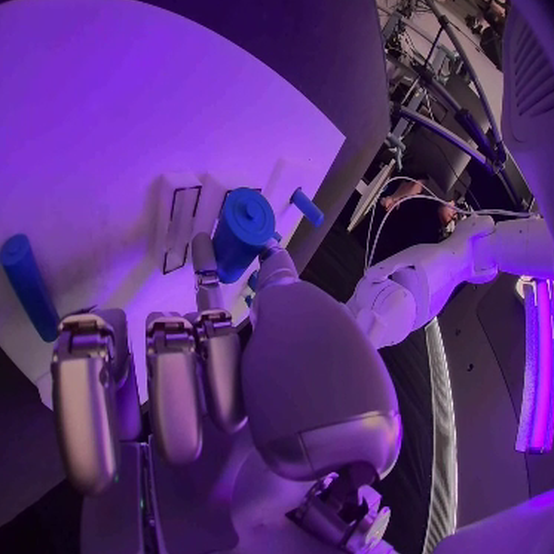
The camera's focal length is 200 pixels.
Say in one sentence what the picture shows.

The picture shows a robot hand handling a blue cylinder at a purple-lit table, with a white robot arm nearby.

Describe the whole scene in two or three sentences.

A metallic robot hand reaches over a pale table lit in purple, with its fingers around a blue cylindrical object. Other blue rod-like pieces and pale blocks with dark rectangular outlines are on the table. To the right are a white robot arm, cables and dark equipment in the background.

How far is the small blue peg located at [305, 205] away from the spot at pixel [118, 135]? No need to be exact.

20 centimeters

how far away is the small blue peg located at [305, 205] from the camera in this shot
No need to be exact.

23 centimeters

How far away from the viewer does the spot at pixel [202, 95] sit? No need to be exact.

8 centimeters

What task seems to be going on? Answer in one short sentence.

The robot hand seems to be grasping or placing a blue cylindrical part on the table.

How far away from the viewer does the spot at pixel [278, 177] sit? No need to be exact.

19 centimeters

